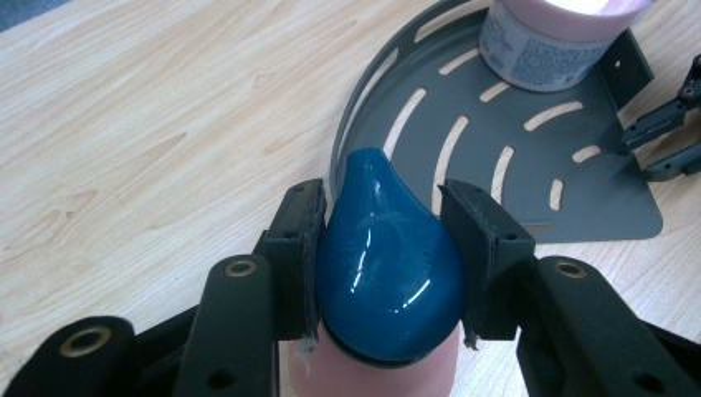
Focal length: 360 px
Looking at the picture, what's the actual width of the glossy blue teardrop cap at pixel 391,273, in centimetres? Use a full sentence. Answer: In reality, the glossy blue teardrop cap at pixel 391,273 is 3.8cm wide.
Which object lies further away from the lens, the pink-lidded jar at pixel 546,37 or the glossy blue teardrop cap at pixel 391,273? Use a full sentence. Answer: Seen from the camera, of the pink-lidded jar at pixel 546,37 and the glossy blue teardrop cap at pixel 391,273 the further one is the pink-lidded jar.
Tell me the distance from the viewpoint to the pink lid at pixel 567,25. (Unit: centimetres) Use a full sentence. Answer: Measured from the camera, the pink lid at pixel 567,25 is 22.8cm away.
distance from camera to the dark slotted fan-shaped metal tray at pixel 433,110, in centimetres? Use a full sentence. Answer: The dark slotted fan-shaped metal tray at pixel 433,110 has a depth from the camera of 27.5cm.
